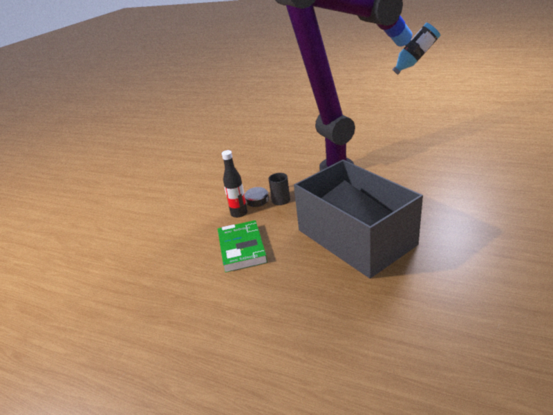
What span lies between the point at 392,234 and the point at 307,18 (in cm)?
66.5

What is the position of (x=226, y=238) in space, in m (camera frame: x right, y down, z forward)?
(-0.154, 0.096, 1.294)

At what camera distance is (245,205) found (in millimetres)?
1425

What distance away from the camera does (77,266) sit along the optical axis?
1.31m

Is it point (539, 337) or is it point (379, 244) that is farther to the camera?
point (379, 244)

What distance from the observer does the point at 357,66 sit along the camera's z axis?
8.730 feet

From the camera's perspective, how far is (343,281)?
3.692 ft

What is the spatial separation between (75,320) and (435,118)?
162.2 cm

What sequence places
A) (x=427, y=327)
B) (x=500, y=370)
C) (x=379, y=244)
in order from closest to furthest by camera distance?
(x=500, y=370), (x=427, y=327), (x=379, y=244)

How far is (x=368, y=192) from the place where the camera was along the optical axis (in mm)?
1286

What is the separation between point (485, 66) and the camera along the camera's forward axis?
2380 mm

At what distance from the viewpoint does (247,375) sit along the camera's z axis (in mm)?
925

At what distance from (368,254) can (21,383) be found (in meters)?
0.88

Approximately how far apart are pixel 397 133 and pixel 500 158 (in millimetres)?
424

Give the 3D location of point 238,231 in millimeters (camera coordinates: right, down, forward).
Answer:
(-118, 74, 1318)

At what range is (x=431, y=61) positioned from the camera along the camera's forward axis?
256.4 centimetres

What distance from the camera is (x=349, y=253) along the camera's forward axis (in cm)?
115.2

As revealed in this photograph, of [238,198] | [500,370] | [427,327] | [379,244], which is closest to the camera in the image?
[500,370]

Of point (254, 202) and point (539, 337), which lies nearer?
point (539, 337)

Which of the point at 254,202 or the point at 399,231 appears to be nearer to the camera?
the point at 399,231

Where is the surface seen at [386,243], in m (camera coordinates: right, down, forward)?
(0.288, 0.095, 1.103)

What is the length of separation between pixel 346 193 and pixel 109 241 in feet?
2.61
